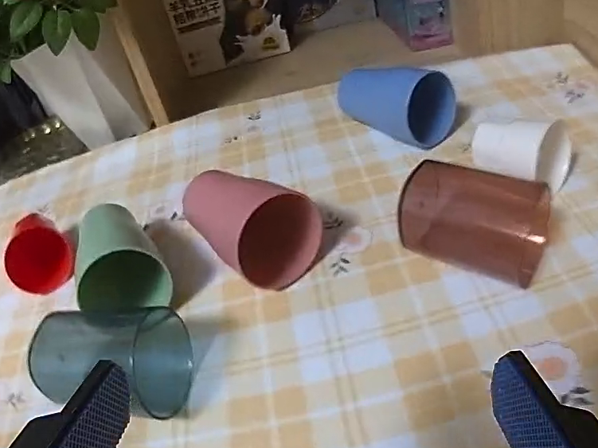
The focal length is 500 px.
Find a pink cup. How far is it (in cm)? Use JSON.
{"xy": [267, 229], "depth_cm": 37.3}
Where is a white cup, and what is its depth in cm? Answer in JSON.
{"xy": [533, 150], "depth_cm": 33.0}
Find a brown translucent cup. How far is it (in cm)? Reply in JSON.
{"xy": [484, 222], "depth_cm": 29.1}
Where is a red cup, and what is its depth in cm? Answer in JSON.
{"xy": [37, 255], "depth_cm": 40.8}
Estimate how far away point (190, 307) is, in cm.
36.0
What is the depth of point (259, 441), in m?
0.27
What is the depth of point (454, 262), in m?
0.33
